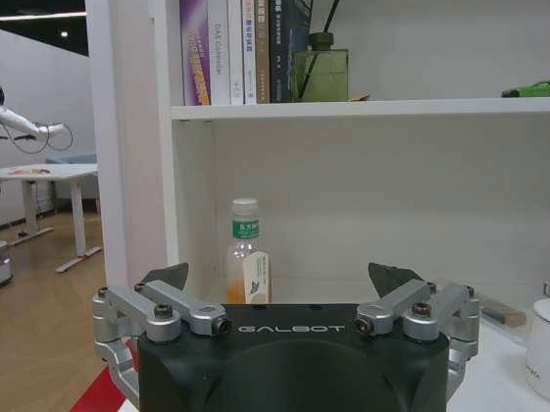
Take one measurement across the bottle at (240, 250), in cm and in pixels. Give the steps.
Physical span ~ 3.8 cm
Endpoints: (229, 249), (253, 252)
Span in the image = sqrt((253 - 229)**2 + (252 - 249)**2) = 24 px
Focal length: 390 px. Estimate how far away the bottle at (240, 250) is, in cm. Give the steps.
Depth = focal length * physical span / span in the image = 390 * 3.8 / 24 = 61.8 cm
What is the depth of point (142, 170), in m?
0.83
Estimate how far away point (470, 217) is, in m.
0.74
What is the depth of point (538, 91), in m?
0.52
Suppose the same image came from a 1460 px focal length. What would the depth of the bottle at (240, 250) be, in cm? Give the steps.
Depth = focal length * physical span / span in the image = 1460 * 3.8 / 24 = 231.2 cm
